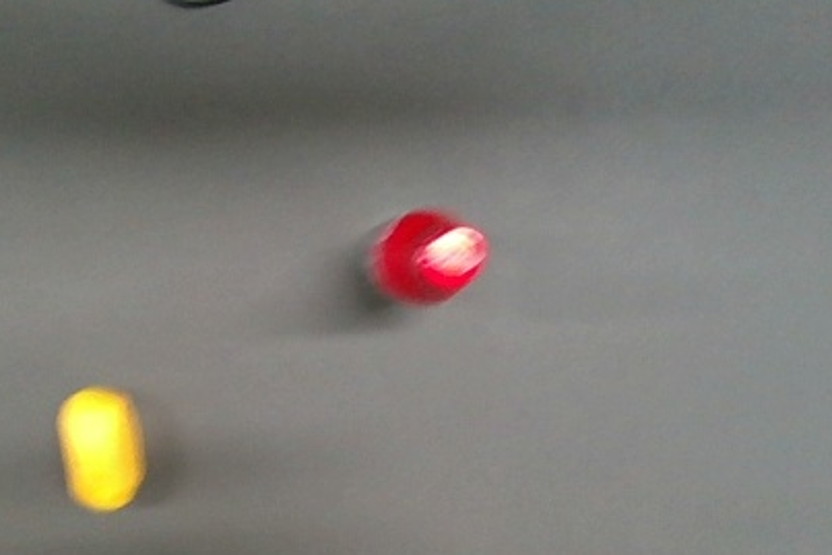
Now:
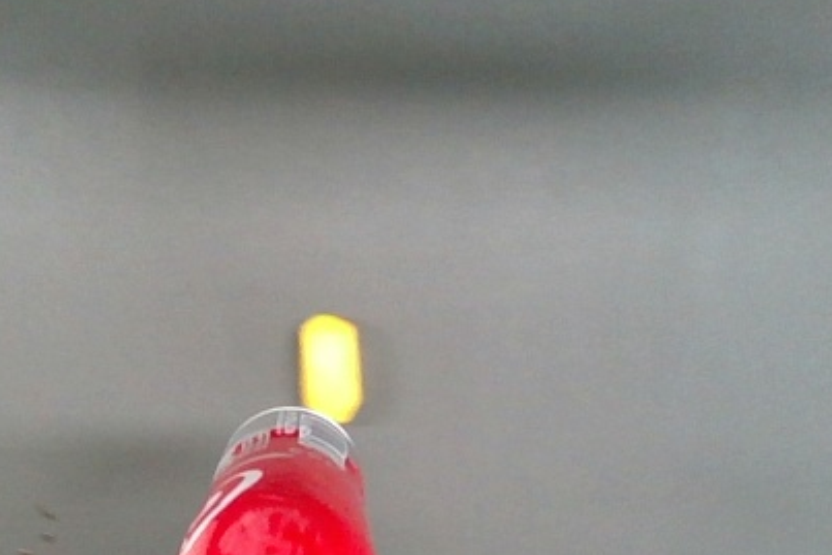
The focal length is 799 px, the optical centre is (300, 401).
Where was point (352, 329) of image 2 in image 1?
[125, 402]
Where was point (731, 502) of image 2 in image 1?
[557, 554]
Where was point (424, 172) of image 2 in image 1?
[189, 222]
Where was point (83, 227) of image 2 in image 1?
out of view
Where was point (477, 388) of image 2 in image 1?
[273, 455]
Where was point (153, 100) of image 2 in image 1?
out of view
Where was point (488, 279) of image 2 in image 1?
[272, 335]
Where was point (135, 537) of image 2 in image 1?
out of view
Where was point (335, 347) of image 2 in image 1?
[104, 426]
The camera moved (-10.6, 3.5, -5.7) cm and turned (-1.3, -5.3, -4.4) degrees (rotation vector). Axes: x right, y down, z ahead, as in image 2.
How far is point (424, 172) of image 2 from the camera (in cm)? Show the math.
Match in image 1: (189, 222)
Lens distortion: small
Without the rotation = (189, 222) rotated by (1.3, 5.3, 4.4) degrees = (278, 199)
Disparity in x = 278 - 424 = -146 px
Pixels from centre = 278 - 300 = -22 px
Depth = (focal length × move right - pixels from centre × move ahead) / disparity = (799 × (-10.6) - (-22) × (-5.7)) / (-146) = (-8469.4 - 125.4) / (-146) = -8594.8 / (-146) = 58.9 cm
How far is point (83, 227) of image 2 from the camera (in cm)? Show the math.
Match in image 1: out of view, so can't triangulate
Estimated depth ≈ 61.4 cm
